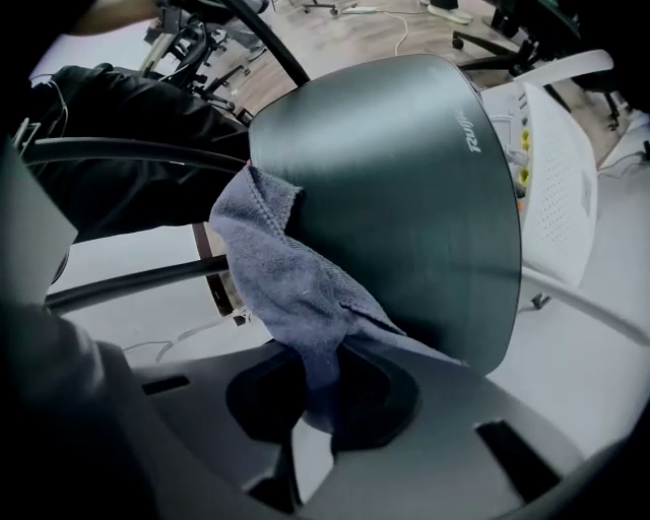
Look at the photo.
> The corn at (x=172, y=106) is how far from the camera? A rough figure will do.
I don't see the corn anywhere in the frame.
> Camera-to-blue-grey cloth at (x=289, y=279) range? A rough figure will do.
Depth: 0.09 m.
